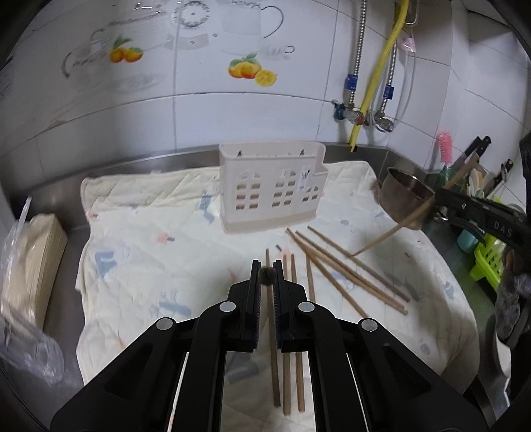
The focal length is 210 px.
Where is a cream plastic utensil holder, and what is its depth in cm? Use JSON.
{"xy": [271, 183], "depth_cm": 31.7}
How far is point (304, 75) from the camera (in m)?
0.363
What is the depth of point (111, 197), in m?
0.301
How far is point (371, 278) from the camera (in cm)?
30.2
